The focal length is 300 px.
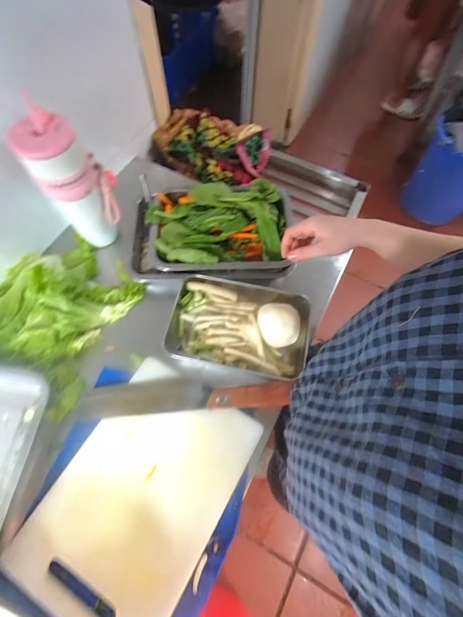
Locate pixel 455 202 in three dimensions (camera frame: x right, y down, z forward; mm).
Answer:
(1273, -604, 1688)

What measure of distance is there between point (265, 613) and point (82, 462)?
1.082m

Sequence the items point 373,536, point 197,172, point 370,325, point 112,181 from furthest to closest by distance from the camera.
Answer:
point 197,172
point 112,181
point 370,325
point 373,536

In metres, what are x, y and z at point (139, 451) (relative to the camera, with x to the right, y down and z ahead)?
(-0.131, 0.203, 0.421)

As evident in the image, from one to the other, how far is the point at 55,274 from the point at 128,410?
0.273 metres

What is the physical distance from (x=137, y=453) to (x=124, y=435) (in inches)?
1.21

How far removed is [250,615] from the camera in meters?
1.016

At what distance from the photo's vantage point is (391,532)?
6.65 inches

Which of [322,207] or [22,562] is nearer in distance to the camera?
[22,562]

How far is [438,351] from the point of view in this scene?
208 mm

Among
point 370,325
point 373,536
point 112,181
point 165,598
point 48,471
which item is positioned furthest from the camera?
point 112,181

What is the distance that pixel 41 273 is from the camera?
515mm

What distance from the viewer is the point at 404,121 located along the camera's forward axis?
6.432ft

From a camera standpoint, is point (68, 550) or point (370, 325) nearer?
point (370, 325)

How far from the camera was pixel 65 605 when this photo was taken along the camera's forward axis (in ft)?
1.178

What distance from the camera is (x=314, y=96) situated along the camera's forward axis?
2.189 meters

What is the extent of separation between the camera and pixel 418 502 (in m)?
0.163

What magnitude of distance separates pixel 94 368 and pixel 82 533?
0.223 m

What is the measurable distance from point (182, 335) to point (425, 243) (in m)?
0.388

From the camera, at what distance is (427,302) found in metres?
0.226

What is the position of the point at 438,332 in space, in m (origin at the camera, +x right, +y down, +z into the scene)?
(0.148, 0.017, 0.213)

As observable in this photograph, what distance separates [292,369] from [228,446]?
0.493ft
